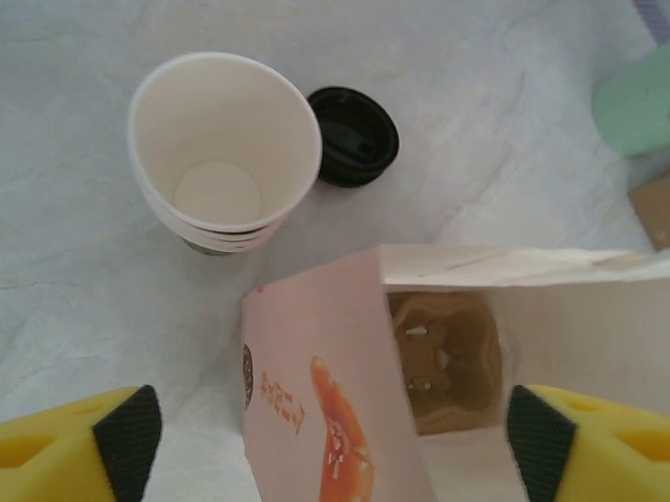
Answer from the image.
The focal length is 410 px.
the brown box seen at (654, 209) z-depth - 46 centimeters
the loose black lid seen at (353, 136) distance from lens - 36 centimeters
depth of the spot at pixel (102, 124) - 32 centimeters
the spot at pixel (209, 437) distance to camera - 31 centimeters
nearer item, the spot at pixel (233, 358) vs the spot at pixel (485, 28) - the spot at pixel (233, 358)
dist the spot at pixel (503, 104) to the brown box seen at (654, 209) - 21 centimeters
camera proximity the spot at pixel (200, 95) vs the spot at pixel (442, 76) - the spot at pixel (200, 95)
